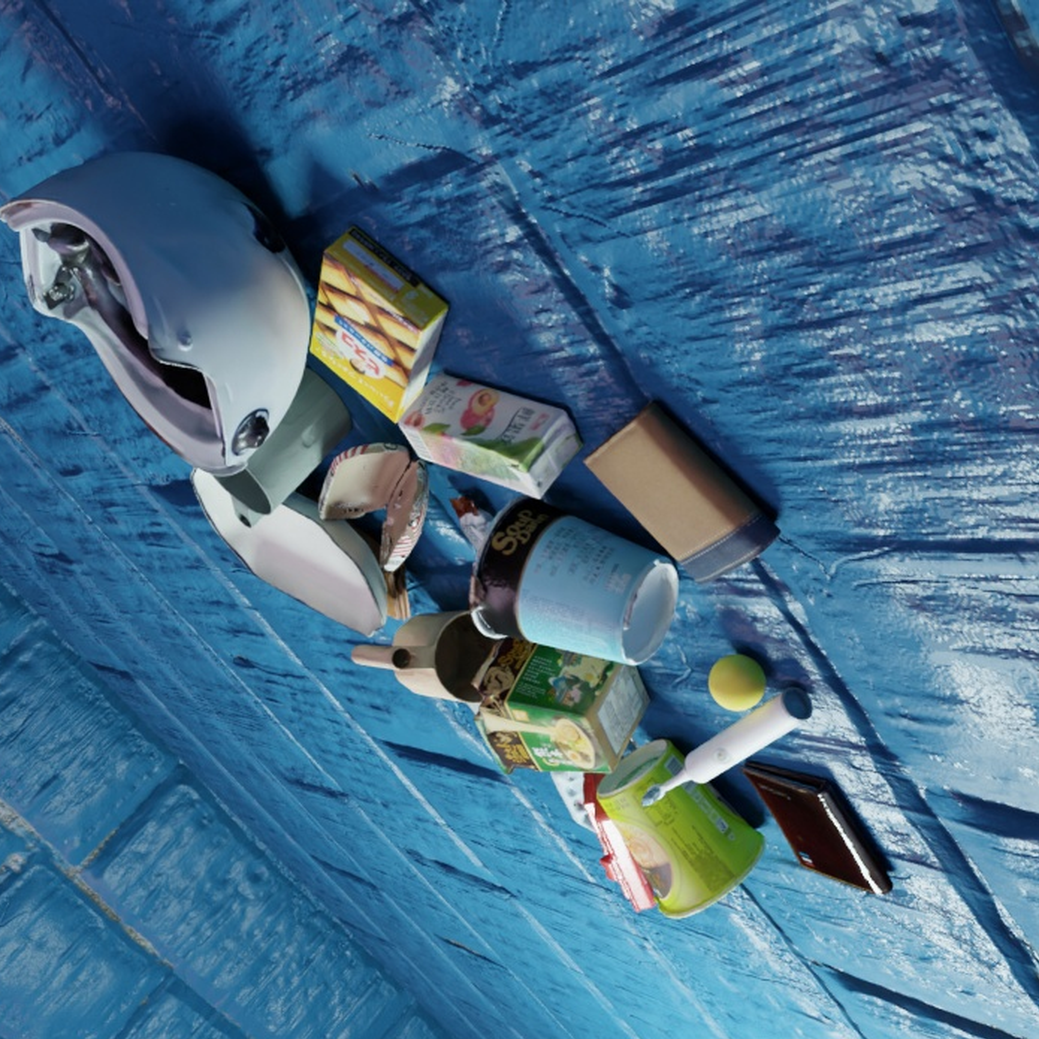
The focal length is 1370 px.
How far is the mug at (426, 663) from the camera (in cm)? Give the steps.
Edge pixels: (351, 654), (495, 654)
Actual size: about 13.3 cm
Apparent size = 495 - 351 = 144 px
Depth = focal length * actual size / apparent size = 1370 * 13.3 / 144 = 126.5 cm
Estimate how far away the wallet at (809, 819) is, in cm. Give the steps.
Edge pixels: (743, 767), (890, 891)
Actual size: about 15.5 cm
Apparent size = sqrt((890 - 743)^2 + (891 - 767)^2) = 192 px
Depth = focal length * actual size / apparent size = 1370 * 15.5 / 192 = 110.6 cm
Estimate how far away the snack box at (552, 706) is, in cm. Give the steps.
Edge pixels: (478, 706), (647, 705)
Actual size: about 14.0 cm
Apparent size = sqrt((647 - 478)^2 + (706 - 705)^2) = 169 px
Depth = focal length * actual size / apparent size = 1370 * 14.0 / 169 = 113.5 cm
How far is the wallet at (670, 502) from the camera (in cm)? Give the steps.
Edge pixels: (622, 428), (747, 561)
Actual size: about 11.5 cm
Apparent size = sqrt((747 - 622)^2 + (561 - 428)^2) = 183 px
Depth = focal length * actual size / apparent size = 1370 * 11.5 / 183 = 86.1 cm
